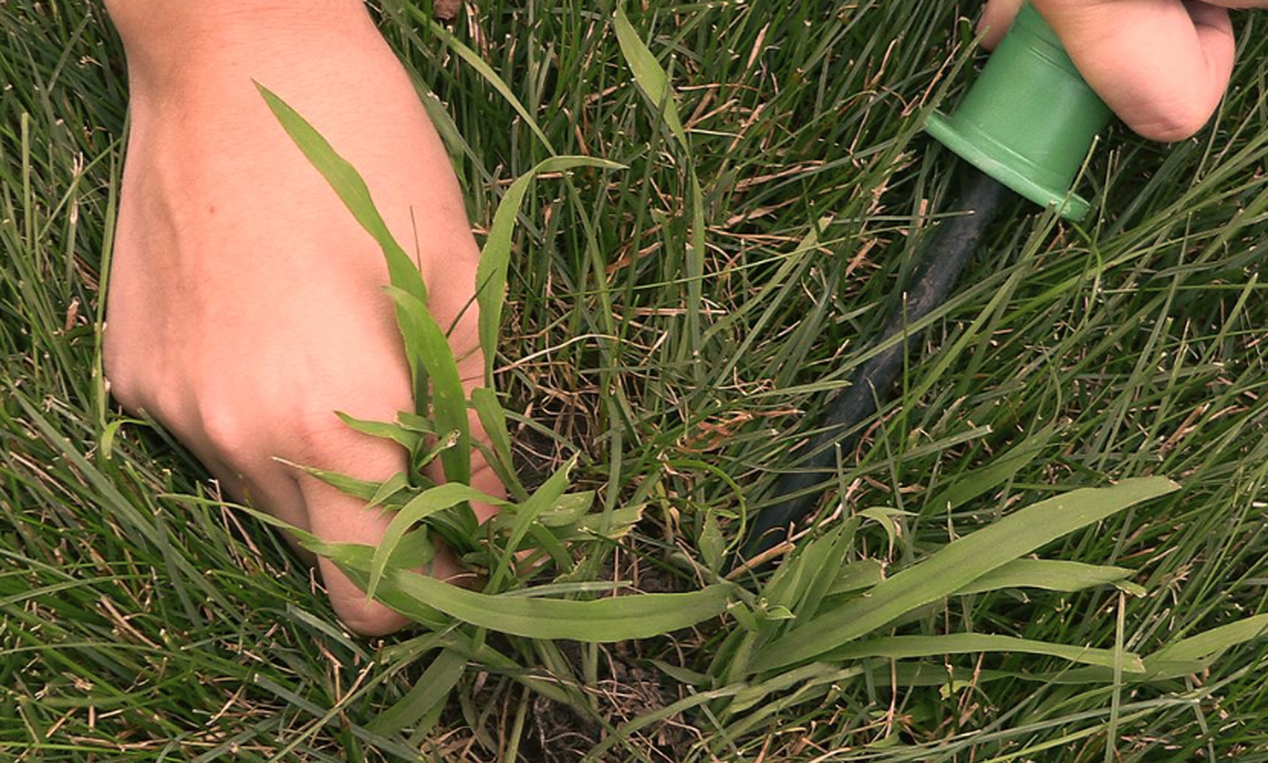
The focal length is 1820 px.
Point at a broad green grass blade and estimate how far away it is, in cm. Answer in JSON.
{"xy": [958, 566], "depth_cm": 41.9}
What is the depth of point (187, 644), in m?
0.451
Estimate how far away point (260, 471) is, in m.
0.440
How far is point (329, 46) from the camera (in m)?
0.465
